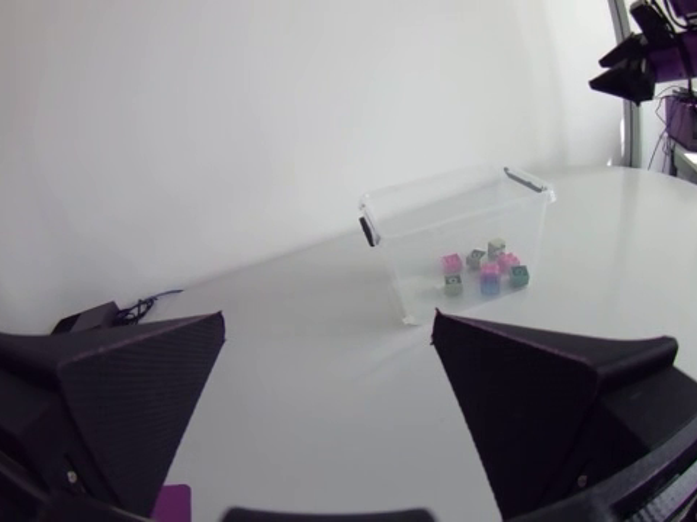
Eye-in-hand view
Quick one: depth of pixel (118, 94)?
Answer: ~54.4 centimeters
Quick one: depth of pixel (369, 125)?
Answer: ~74.3 centimeters
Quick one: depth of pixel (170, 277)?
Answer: ~78.0 centimeters
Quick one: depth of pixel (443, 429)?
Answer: ~34.6 centimeters
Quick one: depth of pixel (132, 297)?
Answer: ~77.3 centimeters
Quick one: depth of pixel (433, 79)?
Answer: ~72.6 centimeters
